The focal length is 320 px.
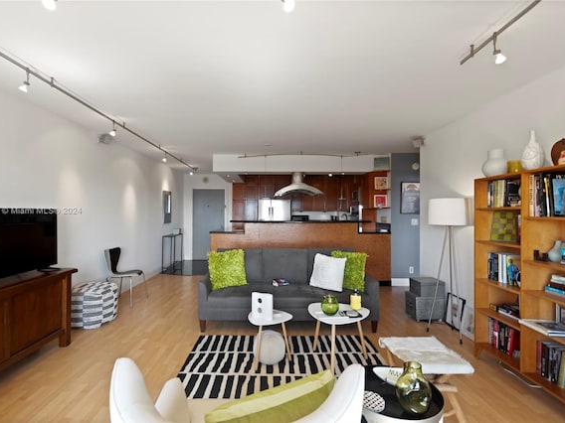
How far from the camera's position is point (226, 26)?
79.0 inches

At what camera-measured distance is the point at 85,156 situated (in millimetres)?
4372

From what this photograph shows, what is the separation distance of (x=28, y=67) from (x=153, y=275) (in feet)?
17.0

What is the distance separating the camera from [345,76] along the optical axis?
2.75m

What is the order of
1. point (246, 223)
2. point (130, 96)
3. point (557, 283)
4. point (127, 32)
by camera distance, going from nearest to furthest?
point (127, 32)
point (557, 283)
point (130, 96)
point (246, 223)

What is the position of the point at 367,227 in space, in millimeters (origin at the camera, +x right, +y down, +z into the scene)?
(1924, 373, 7405)

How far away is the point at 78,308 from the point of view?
3745 millimetres

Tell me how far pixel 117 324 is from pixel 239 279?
5.22 ft

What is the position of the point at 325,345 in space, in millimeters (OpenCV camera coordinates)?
(450, 1404, 3405)

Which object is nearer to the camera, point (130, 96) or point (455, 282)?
point (130, 96)

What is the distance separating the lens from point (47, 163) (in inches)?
143

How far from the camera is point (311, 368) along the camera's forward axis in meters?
2.87

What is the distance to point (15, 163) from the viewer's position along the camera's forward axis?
3177 mm

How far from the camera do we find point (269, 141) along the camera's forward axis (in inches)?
206

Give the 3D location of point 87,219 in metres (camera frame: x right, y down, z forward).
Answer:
(-2.72, 0.12, 4.41)

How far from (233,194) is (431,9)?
7184 mm

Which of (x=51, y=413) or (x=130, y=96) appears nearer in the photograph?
(x=51, y=413)

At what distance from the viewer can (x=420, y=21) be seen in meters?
1.98

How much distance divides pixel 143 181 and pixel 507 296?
20.1ft

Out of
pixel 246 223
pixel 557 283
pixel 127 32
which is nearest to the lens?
pixel 127 32

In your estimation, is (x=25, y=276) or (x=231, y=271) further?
(x=231, y=271)

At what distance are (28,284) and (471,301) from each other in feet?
14.6

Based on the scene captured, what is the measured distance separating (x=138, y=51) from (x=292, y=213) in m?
6.48
